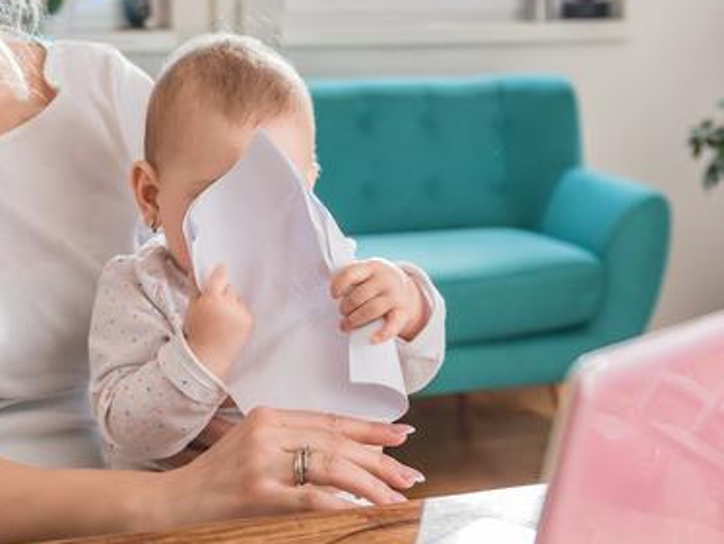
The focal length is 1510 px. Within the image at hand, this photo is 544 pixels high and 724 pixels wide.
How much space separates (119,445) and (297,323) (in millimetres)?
191

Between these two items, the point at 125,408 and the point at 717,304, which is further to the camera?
the point at 717,304

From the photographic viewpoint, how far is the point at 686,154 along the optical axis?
15.7 feet

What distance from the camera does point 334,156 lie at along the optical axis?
4030 mm

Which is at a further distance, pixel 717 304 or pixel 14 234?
pixel 717 304

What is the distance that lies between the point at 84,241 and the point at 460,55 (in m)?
3.28

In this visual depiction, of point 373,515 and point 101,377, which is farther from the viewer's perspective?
point 101,377

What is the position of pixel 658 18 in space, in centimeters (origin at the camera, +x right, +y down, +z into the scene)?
(91, -78, 472)

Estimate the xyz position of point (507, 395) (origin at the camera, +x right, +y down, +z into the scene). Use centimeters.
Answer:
(42, 35, 436)

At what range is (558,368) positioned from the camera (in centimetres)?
368

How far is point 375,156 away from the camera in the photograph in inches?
160

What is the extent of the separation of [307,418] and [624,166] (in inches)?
150

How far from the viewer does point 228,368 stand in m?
1.19

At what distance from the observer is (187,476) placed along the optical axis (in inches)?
41.6

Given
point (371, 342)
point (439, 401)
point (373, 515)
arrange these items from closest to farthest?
point (373, 515) < point (371, 342) < point (439, 401)

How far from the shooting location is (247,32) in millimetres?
4255

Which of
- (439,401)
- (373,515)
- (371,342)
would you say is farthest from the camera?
(439,401)

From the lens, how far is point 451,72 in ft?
14.9

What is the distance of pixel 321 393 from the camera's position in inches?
47.1

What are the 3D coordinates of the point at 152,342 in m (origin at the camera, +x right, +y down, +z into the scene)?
(-0.17, 0.06, 1.23)

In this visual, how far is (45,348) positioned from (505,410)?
2.95m

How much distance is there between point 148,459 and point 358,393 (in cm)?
19

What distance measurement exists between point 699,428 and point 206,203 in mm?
605
